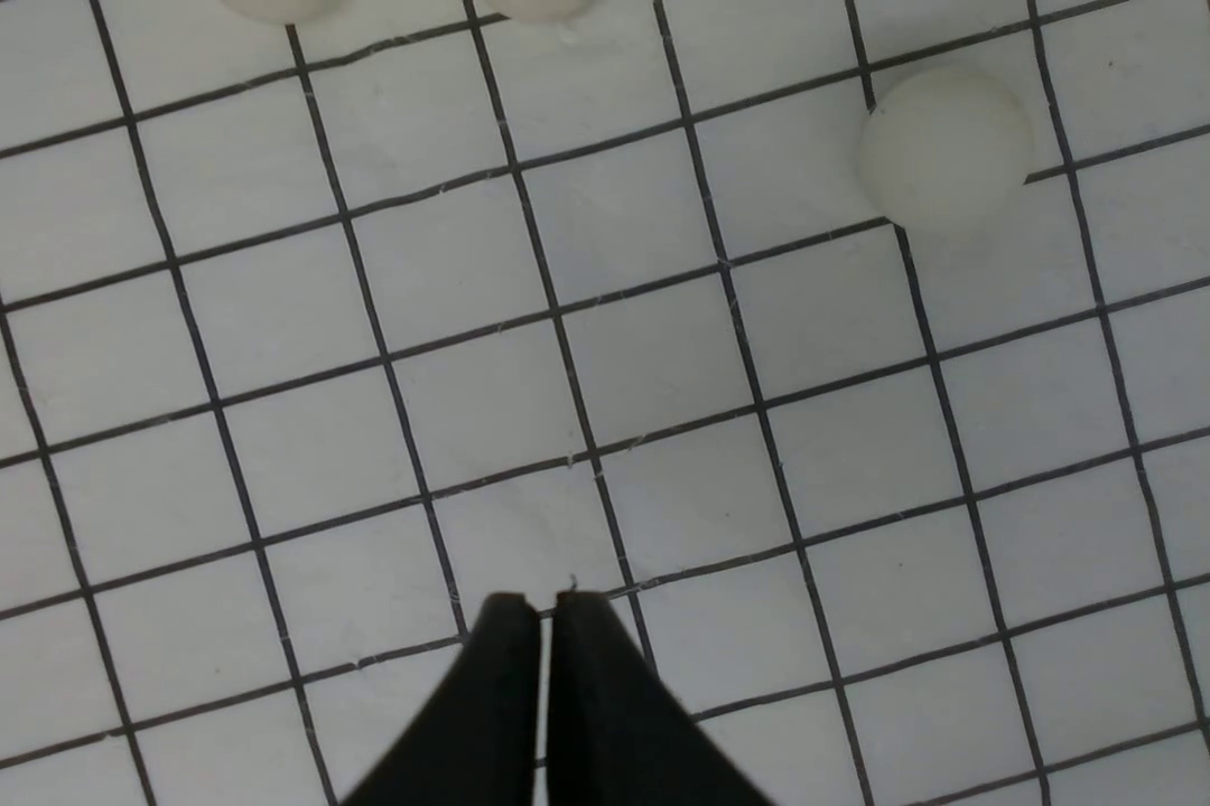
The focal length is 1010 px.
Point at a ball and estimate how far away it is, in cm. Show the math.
Pixel: (946, 149)
Edge pixels: (889, 94), (1002, 208)
Apparent span = √((1002 − 889)² + (208 − 94)²) = 161 px
Real span ≈ 3.9 cm
Distance from the camera = focal length × real span / apparent span = 1010 × 3.9 / 161 = 24.5 cm
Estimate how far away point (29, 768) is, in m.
0.28
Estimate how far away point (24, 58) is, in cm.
26.8
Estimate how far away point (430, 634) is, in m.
0.28
